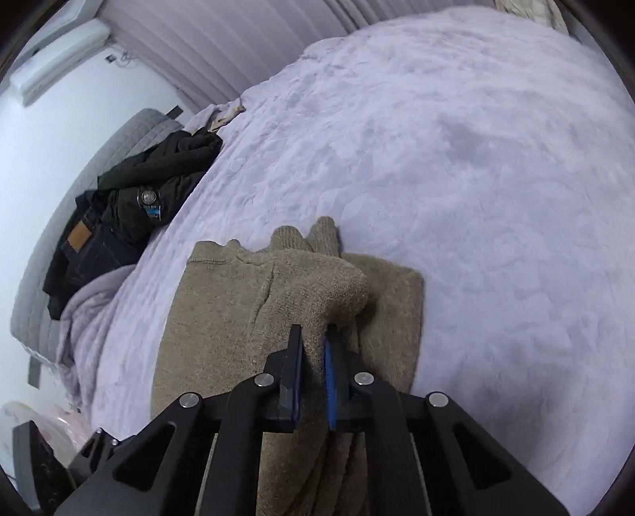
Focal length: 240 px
Can the camera see the sweater right now?
Yes
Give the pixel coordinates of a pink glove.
I don't see any pink glove in this image.
